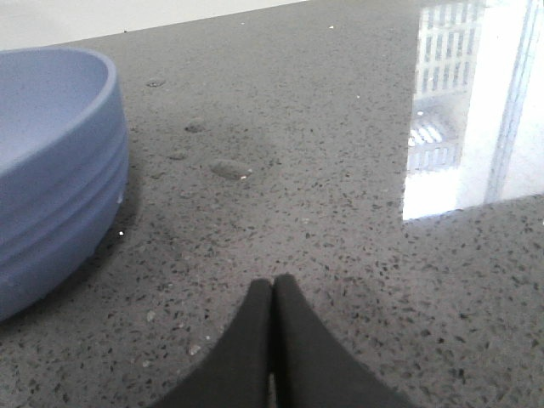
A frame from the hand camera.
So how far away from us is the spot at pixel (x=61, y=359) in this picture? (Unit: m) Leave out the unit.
0.149
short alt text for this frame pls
Blue bowl on speckled stone counter
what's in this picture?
A wrist-camera view of a speckled grey-brown stone countertop with part of a blue ribbed bowl at the left, a bright window-like reflection at the upper right and dark gripper tips at the bottom.
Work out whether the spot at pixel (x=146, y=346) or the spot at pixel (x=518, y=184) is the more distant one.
spot at pixel (x=518, y=184)
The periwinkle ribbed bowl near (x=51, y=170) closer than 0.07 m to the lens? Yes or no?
no
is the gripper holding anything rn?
No, nothing visible in its grip
